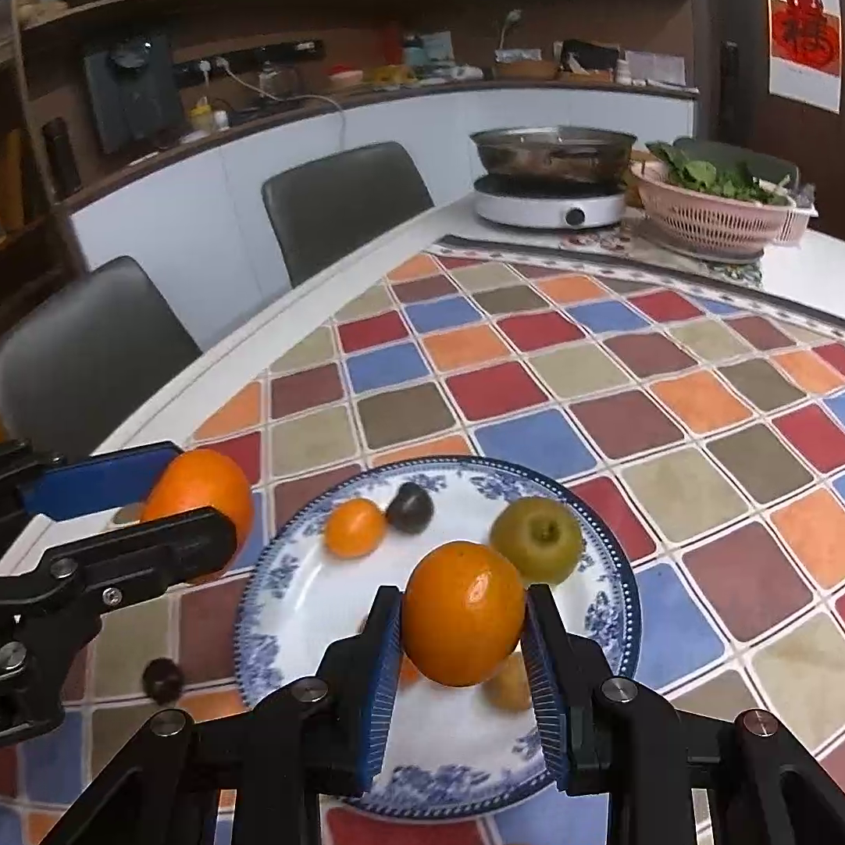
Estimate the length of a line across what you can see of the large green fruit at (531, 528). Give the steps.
Actual size: about 4.6 cm
Edges: (509, 504), (572, 572)
Size in the image = sqrt((572 - 509)^2 + (572 - 504)^2) = 93 px
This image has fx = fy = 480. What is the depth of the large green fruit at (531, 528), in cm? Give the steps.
Distance from the camera = focal length * actual size / size in the image = 480 * 4.6 / 93 = 23.7 cm
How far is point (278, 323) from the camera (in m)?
0.519
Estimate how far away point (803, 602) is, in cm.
22.5
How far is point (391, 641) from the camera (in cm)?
9.9
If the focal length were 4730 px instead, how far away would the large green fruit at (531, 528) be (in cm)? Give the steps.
Distance from the camera = focal length * actual size / size in the image = 4730 * 4.6 / 93 = 234.0 cm
